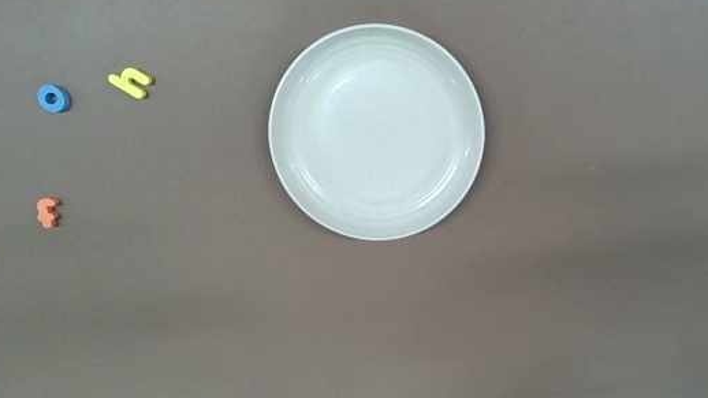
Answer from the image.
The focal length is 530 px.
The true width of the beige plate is 20.1 centimeters.
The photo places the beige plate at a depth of 50.5 centimeters.
